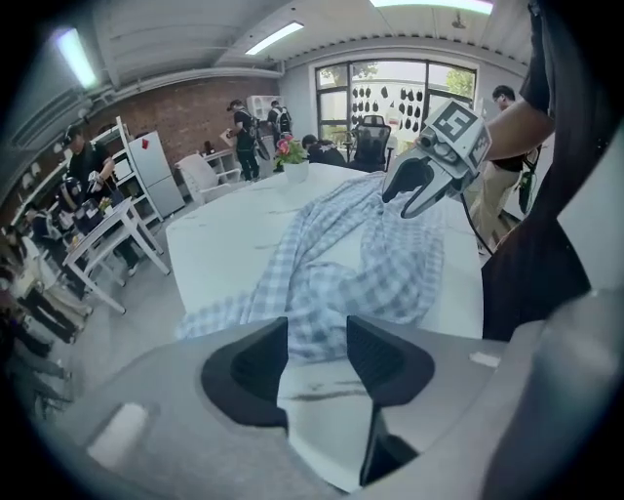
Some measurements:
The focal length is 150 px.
Of the point at (339,129) and the point at (446,309), the lower depth value goes to the point at (446,309).
Of the point at (296,169) and the point at (403,318), the lower depth value goes to the point at (403,318).
Of the point at (380,226) and the point at (432,293), the lower depth value goes to the point at (432,293).
